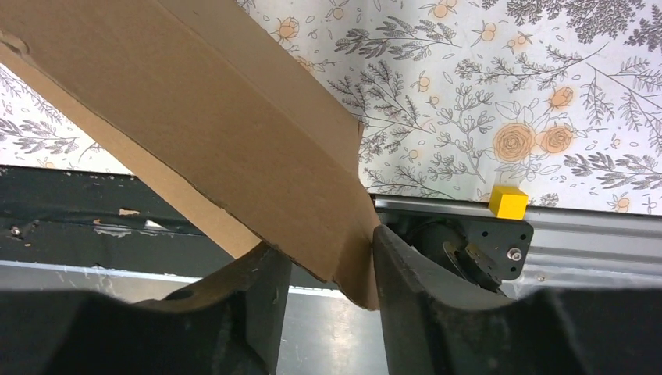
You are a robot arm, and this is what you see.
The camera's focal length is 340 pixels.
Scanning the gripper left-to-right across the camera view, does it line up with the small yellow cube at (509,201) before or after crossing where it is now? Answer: after
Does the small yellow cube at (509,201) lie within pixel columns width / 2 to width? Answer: yes
